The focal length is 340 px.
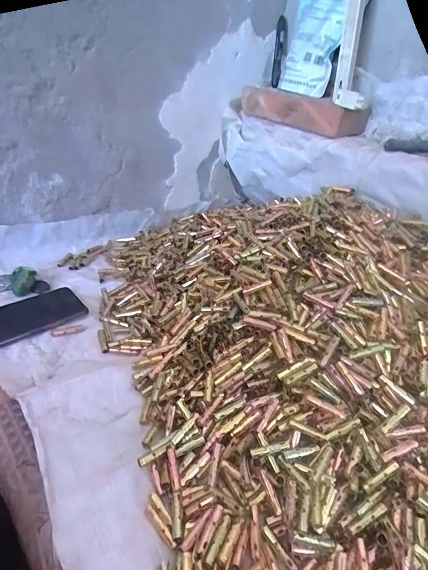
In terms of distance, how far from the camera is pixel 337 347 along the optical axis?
376 millimetres

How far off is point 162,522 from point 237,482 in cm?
7.8

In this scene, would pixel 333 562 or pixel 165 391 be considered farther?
pixel 165 391

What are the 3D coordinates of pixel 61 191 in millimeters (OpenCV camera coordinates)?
(-264, -163, 585)

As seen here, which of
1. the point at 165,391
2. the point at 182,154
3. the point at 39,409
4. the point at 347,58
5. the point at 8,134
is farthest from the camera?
the point at 182,154

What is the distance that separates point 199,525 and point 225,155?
0.720 meters

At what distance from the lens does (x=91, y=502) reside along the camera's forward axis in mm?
296

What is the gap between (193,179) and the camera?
766 millimetres

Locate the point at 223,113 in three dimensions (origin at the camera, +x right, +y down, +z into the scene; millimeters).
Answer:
(20, -374, 737)

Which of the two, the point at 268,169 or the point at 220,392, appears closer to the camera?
the point at 220,392

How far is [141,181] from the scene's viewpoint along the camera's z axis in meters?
0.692

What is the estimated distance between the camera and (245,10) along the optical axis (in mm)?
695

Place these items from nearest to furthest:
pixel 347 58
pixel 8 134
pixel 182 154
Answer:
pixel 8 134, pixel 347 58, pixel 182 154

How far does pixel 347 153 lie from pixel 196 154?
1.064 ft

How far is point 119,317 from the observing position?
1.649 ft

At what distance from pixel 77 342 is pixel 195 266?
203mm

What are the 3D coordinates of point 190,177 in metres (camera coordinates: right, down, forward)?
(-0.053, -0.242, 0.760)

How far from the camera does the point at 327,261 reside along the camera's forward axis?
0.444 m

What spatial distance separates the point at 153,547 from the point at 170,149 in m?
0.672

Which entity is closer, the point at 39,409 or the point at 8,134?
the point at 39,409

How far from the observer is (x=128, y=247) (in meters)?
0.675

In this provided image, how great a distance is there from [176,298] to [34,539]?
0.297 meters

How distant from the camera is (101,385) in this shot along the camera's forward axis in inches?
15.59
